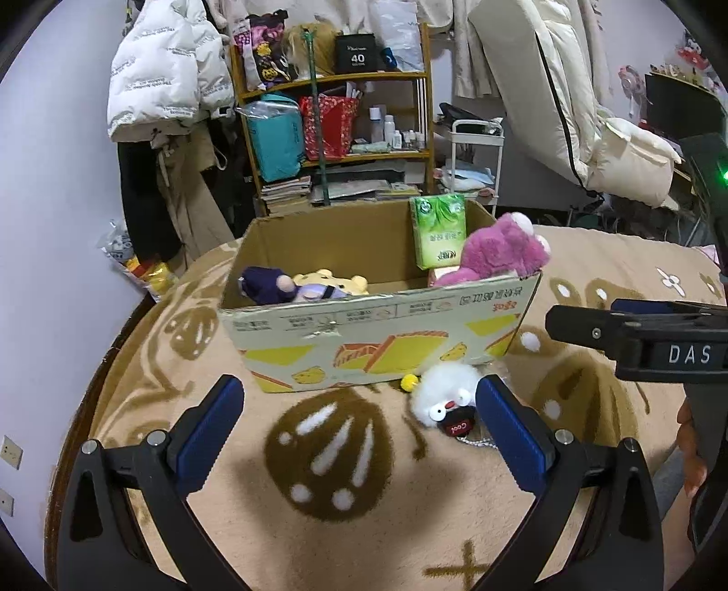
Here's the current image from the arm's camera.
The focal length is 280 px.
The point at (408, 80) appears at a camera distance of 94.9 cm.
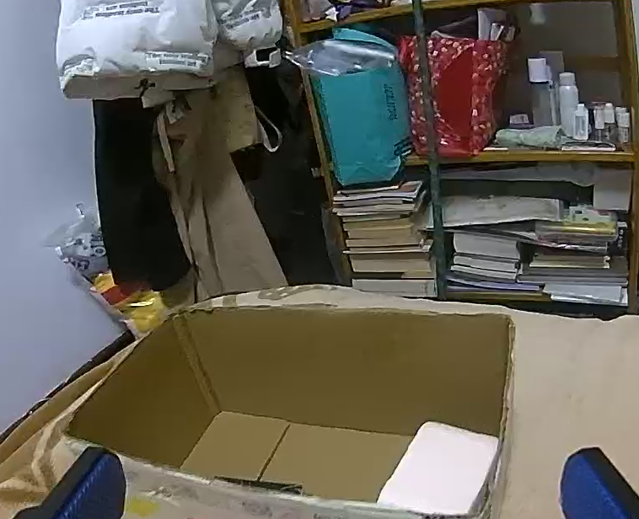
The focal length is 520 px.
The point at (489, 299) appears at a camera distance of 113.1 cm.
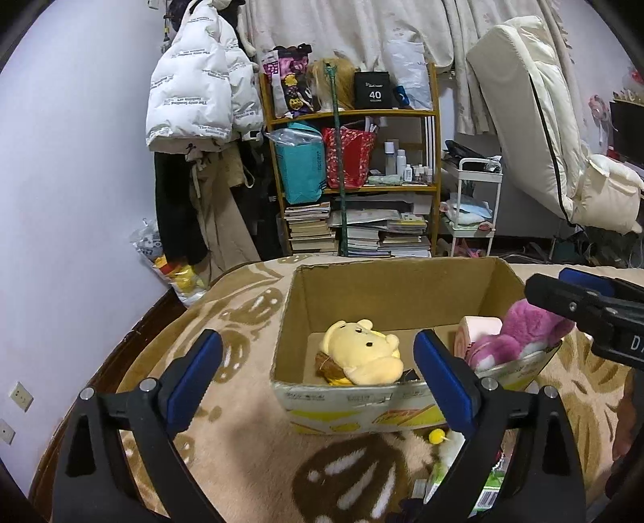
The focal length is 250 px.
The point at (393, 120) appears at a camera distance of 104.8 cm.
